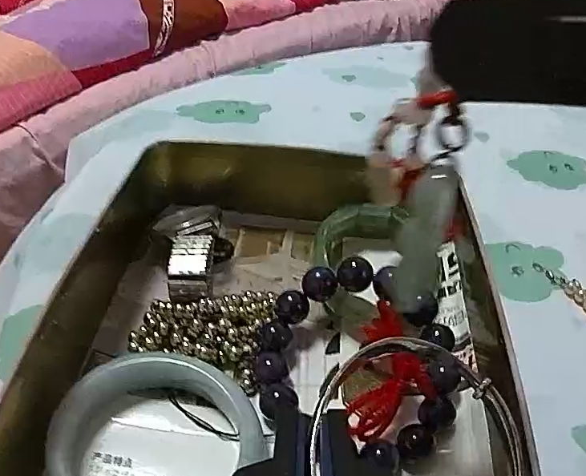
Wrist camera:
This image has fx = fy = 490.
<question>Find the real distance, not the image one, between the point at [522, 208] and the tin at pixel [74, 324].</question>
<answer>They're about 251 mm apart.</answer>
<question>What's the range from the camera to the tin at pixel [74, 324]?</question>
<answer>Roughly 168 mm from the viewpoint.</answer>
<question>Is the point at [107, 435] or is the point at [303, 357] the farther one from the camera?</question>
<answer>It's the point at [303, 357].</answer>
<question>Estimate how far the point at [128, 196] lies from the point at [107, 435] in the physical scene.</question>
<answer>Approximately 104 mm.</answer>
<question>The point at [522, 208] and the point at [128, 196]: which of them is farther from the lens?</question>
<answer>The point at [522, 208], it's more distant.</answer>
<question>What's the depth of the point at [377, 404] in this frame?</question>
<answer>Approximately 158 mm.</answer>
